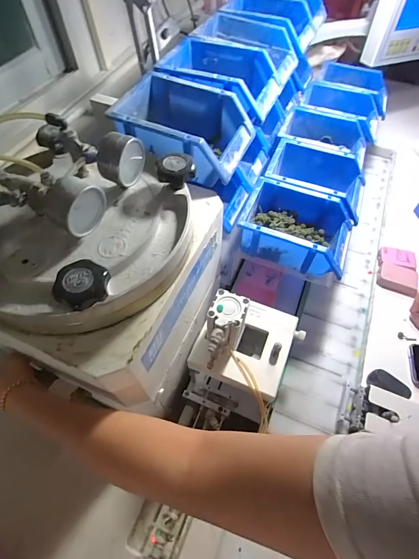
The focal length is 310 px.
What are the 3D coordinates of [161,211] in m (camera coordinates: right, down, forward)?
(-0.057, -0.080, 0.359)

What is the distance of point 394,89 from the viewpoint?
987 mm

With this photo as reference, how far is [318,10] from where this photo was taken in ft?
2.199

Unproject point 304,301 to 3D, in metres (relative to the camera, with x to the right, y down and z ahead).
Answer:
(0.182, 0.042, 0.589)

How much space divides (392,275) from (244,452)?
0.513 m

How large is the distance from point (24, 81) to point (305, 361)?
2.541 ft

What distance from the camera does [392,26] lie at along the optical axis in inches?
26.80

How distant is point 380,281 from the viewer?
621 millimetres

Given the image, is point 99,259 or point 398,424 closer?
point 99,259

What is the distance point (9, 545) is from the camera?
0.401 meters

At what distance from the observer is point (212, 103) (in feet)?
1.472

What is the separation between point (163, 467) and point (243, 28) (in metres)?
0.699

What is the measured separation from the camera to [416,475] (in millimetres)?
162

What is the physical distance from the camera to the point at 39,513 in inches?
16.92

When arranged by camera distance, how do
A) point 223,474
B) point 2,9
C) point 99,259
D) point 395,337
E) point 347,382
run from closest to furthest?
1. point 223,474
2. point 99,259
3. point 347,382
4. point 395,337
5. point 2,9

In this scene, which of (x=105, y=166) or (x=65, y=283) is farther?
(x=105, y=166)

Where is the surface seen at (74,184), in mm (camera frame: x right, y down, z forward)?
(-123, -86, 277)

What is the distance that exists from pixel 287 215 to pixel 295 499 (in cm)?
42.7

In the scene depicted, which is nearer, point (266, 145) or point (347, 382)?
point (347, 382)

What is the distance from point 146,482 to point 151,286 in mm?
168

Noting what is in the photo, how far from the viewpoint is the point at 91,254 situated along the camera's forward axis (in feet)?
1.018

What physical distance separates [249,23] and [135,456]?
0.704 metres

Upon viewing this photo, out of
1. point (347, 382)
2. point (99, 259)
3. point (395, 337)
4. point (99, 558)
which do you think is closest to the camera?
point (99, 259)
